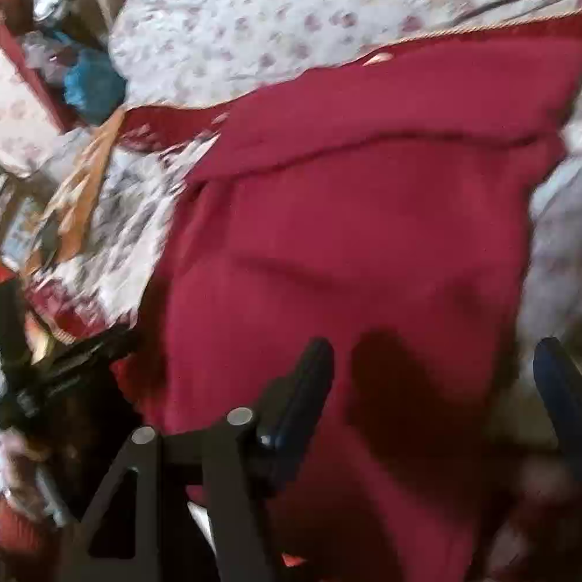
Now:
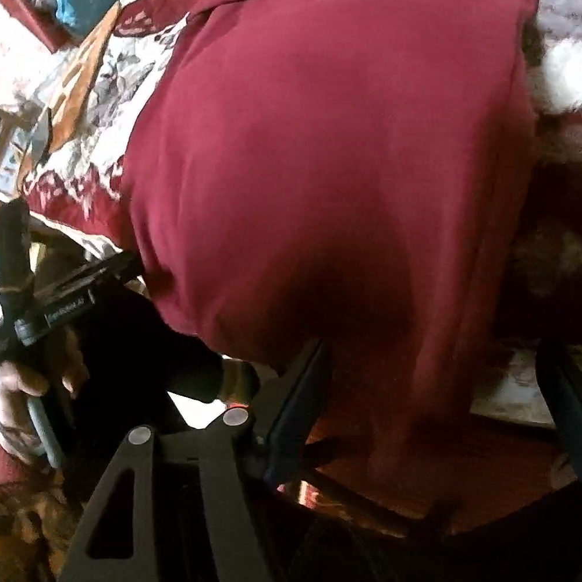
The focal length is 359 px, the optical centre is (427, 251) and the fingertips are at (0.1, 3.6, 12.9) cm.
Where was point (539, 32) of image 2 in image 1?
[517, 343]
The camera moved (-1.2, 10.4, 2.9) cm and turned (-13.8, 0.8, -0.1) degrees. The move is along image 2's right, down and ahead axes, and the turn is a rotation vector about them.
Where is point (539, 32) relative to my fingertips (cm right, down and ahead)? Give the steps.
In image 1: (517, 343)
Lens distortion: too large to triangulate
Depth by eye ≈ 13.8 cm
Right of the camera ≈ 5.2 cm
Down from the camera ≈ -10.1 cm
From the fingertips = (right, down, depth) − fingertips = (5.2, -10.1, 13.8) − (0.1, 3.6, 12.9) = (5.1, -13.7, 0.9) cm
Between the fingers? no
